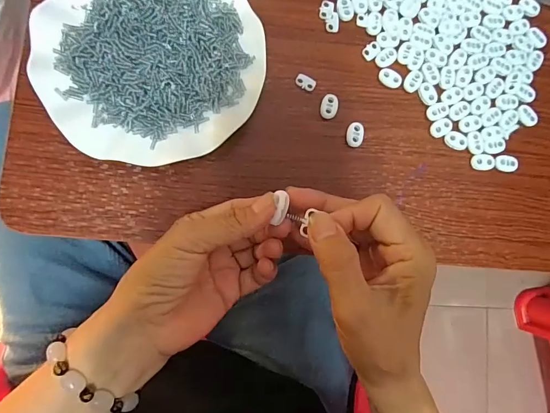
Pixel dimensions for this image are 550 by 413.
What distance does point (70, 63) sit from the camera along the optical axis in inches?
12.26

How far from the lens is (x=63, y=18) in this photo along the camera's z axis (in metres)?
0.32

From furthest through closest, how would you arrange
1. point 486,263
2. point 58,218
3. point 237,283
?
point 486,263 > point 58,218 > point 237,283

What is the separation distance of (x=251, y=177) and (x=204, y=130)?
5.7 cm

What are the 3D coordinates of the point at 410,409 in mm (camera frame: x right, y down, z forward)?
(85, 127, 236)

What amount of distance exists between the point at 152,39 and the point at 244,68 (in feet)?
0.27

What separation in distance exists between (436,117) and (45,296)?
1.433 ft

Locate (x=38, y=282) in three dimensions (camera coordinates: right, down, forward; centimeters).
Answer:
(-24.7, 7.9, 40.0)

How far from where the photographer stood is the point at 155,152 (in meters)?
0.31

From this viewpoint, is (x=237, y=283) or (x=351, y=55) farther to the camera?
(x=351, y=55)

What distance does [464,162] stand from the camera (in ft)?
1.18

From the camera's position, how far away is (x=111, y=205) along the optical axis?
1.076 ft

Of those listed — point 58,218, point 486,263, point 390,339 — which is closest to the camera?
point 390,339

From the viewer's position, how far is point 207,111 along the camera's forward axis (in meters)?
0.32

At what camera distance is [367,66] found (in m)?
0.36

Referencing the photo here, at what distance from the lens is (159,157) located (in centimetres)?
30.9

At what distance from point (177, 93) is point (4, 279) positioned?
0.27m

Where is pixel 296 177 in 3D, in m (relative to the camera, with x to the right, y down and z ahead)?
(0.020, -0.026, 0.346)

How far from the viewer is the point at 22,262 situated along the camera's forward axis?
0.39 meters

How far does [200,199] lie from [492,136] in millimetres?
281

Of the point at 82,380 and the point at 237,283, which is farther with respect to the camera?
the point at 237,283

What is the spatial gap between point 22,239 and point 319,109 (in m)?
0.32

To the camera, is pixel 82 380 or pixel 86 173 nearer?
pixel 82 380
